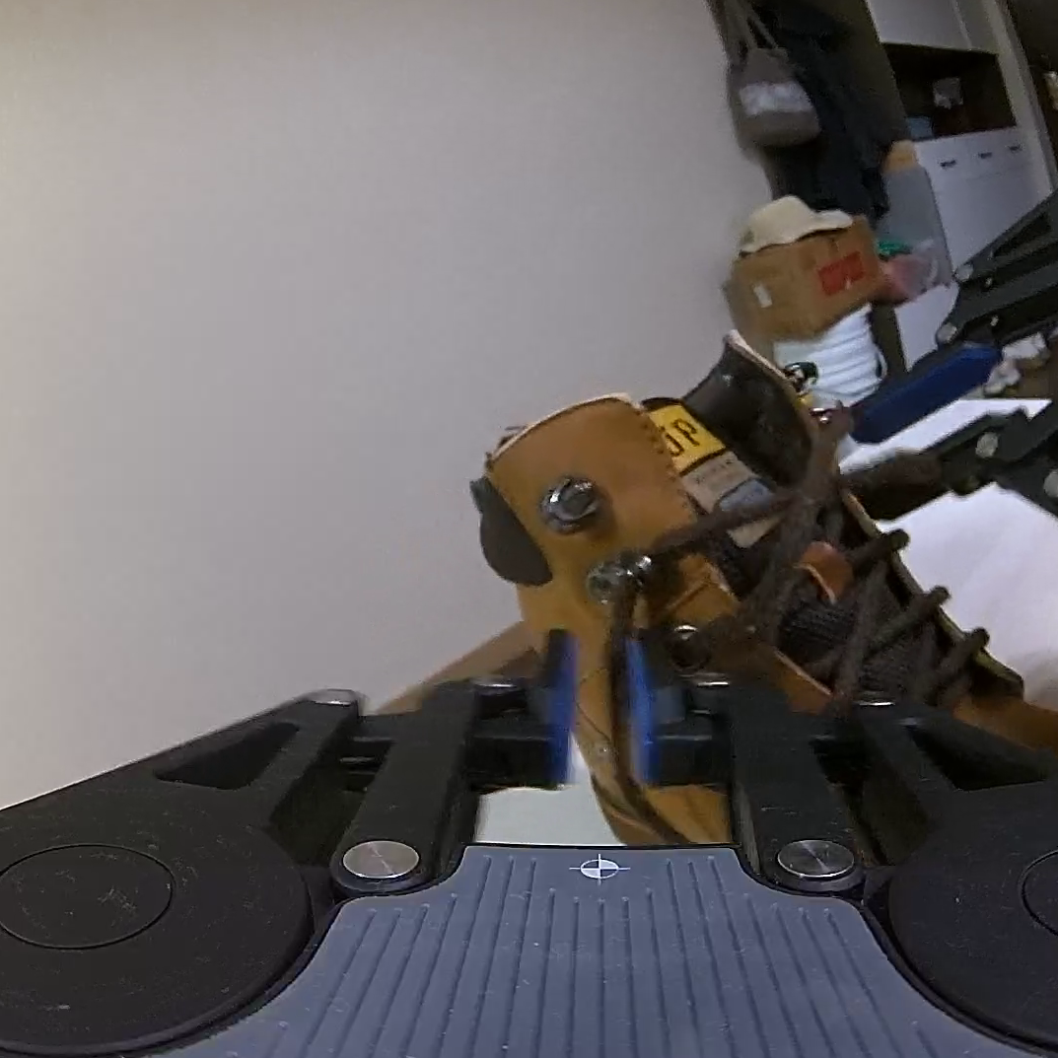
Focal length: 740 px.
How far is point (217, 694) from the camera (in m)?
1.49
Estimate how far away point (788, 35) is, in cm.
246.5
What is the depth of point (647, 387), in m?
2.21
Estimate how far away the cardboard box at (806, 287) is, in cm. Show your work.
Real size ≈ 28.9 cm
Endpoints: (793, 243), (820, 333)
Size in pixels = sqrt((820 - 793)^2 + (333 - 243)^2) = 94 px
Distance = focal length * real size / size in pixels = 740 * 28.9 / 94 = 227.5 cm
